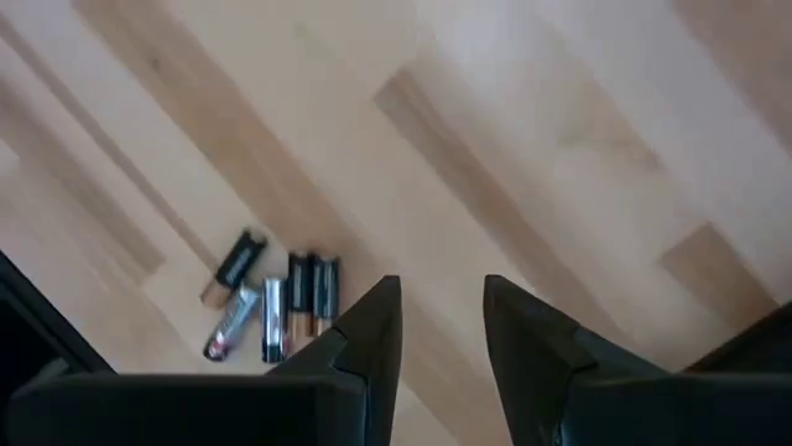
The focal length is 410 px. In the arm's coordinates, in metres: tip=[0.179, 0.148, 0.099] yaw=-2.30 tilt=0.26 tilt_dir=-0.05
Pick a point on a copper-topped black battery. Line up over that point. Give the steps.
Copper-topped black battery: pixel (326, 265)
Going straight down, the gripper lands at: (454, 231)
Offset right in the picture ≈ -0.066 m
Offset up in the picture ≈ -0.019 m
Picture right, in the arm's axes = (cos(yaw), sin(yaw)) = (cos(-2.30), sin(-2.30)) = (-0.666, -0.746)
Picture up, in the arm's axes = (-sin(yaw), cos(yaw)) = (0.746, -0.666)
Move = offset right · picture right + offset up · picture up = -0.066 · (-0.666, -0.746) + (-0.019) · (0.746, -0.666) = (0.030, 0.062) m
Goal = tip + move = (0.179, 0.148) + (0.030, 0.062) = (0.209, 0.210) m
Length of the move = √(0.030² + 0.062²) = 0.069 m
Already lined up (within 0.02 m)? 0.069 ≥ 0.02, so no
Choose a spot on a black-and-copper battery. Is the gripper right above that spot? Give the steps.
Black-and-copper battery: pixel (251, 242)
Going straight down, the gripper lands at: (454, 231)
Offset right in the picture ≈ -0.107 m
Offset up in the picture ≈ -0.007 m
Picture right, in the arm's axes = (cos(yaw), sin(yaw)) = (cos(-2.30), sin(-2.30)) = (-0.666, -0.746)
Picture up, in the arm's axes = (-sin(yaw), cos(yaw)) = (0.746, -0.666)
Move = offset right · picture right + offset up · picture up = -0.107 · (-0.666, -0.746) + (-0.007) · (0.746, -0.666) = (0.066, 0.084) m
Goal = tip + move = (0.179, 0.148) + (0.066, 0.084) = (0.245, 0.232) m
Length of the move = √(0.066² + 0.084²) = 0.107 m
Lined up (within 0.02 m)? 0.107 ≥ 0.02, so no
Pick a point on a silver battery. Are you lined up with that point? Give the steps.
Silver battery: pixel (227, 335)
Going straight down, the gripper lands at: (454, 231)
Offset right in the picture ≈ -0.124 m
Offset up in the picture ≈ -0.060 m
Picture right, in the arm's axes = (cos(yaw), sin(yaw)) = (cos(-2.30), sin(-2.30)) = (-0.666, -0.746)
Picture up, in the arm's axes = (-sin(yaw), cos(yaw)) = (0.746, -0.666)
Move = offset right · picture right + offset up · picture up = -0.124 · (-0.666, -0.746) + (-0.060) · (0.746, -0.666) = (0.038, 0.132) m
Goal = tip + move = (0.179, 0.148) + (0.038, 0.132) = (0.217, 0.280) m
Length of the move = √(0.038² + 0.132²) = 0.137 m
Lined up (within 0.02 m)? 0.137 ≥ 0.02, so no
